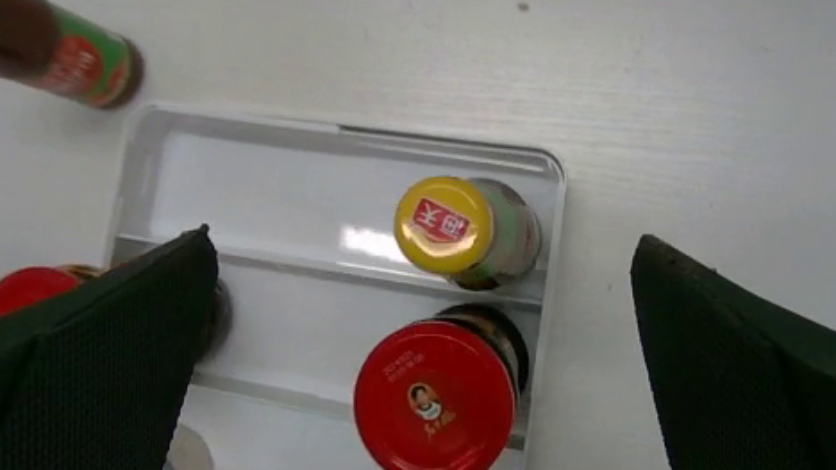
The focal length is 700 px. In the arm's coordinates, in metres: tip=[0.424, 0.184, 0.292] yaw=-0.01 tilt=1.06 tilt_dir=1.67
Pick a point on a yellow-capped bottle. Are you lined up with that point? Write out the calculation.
Yellow-capped bottle: at (451, 231)
Going straight down, the gripper lands at: (487, 265)
Gap right in the image ≈ -0.010 m
Gap up in the image ≈ 0.010 m
Image right, in the arm's axes = (cos(yaw), sin(yaw)) = (cos(-0.01), sin(-0.01)) = (1.000, -0.010)
Image up, in the arm's axes = (-sin(yaw), cos(yaw)) = (0.010, 1.000)
Move = gap right × image right + gap up × image up = -0.010 × (1.000, -0.010) + 0.010 × (0.010, 1.000) = (-0.010, 0.010) m
Goal = tip + move = (0.424, 0.184) + (-0.010, 0.010) = (0.414, 0.194) m
Length of the move = √((-0.010)² + 0.010²) = 0.014 m
Lined up (within 0.02 m)? 0.014 < 0.02, so yes
